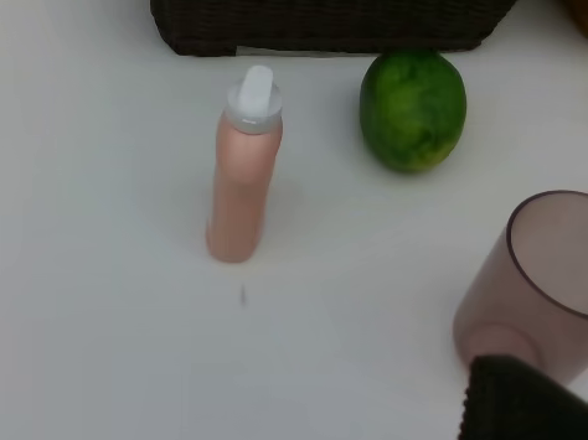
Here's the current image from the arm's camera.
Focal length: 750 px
Prompt: Please tell me whether the cup @ (532, 284) or the pink bottle @ (243, 177) is farther from the camera.
Response: the pink bottle

Prompt: Am I right that the pink bottle @ (243, 177) is wider than 0.5 inches? Yes or no?
Response: yes

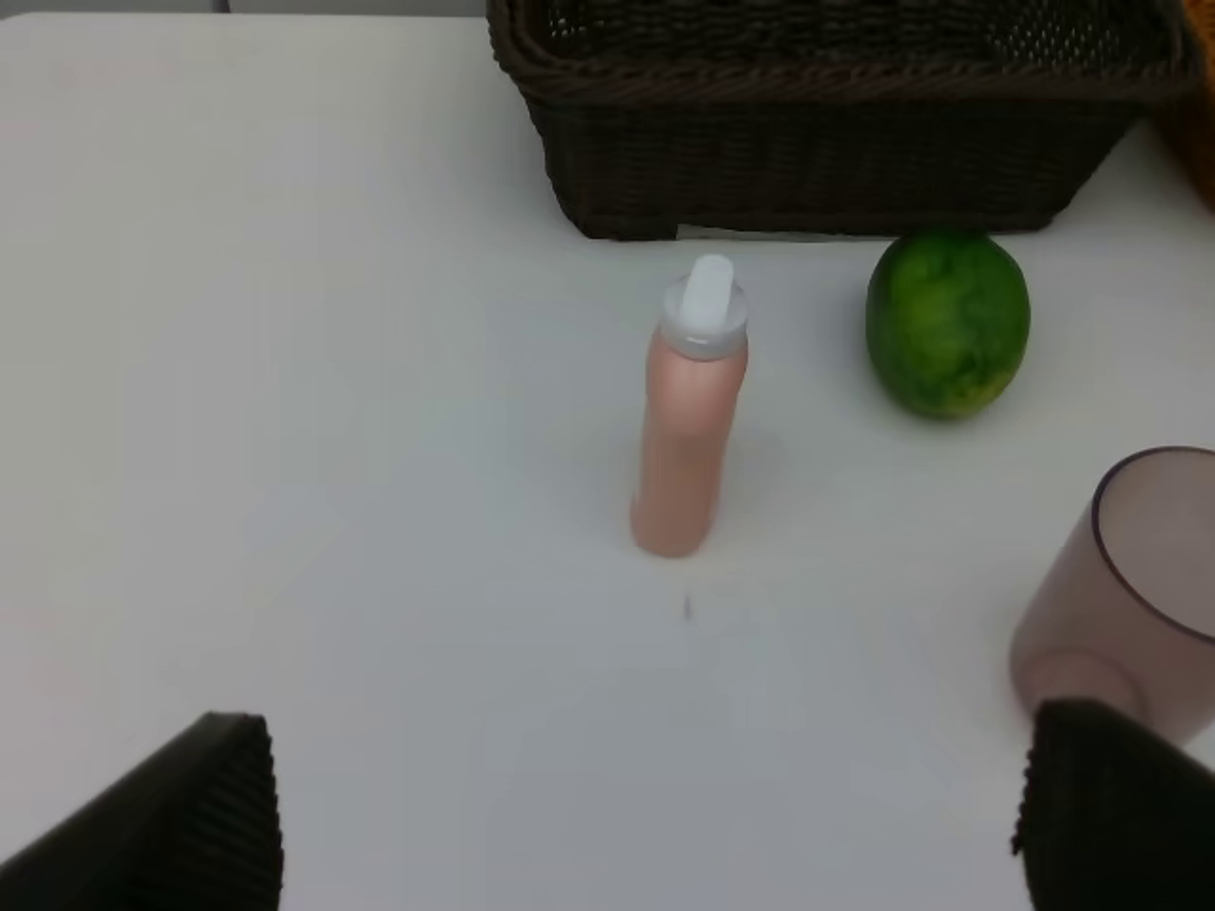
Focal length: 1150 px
Prompt: Please tell me whether the pink bottle @ (688, 418) or the dark basket @ (836, 114) is farther from the camera.
Response: the dark basket

Prompt: Am I right that the green fruit @ (948, 323) is wider than 5 inches? Yes or no?
Response: no

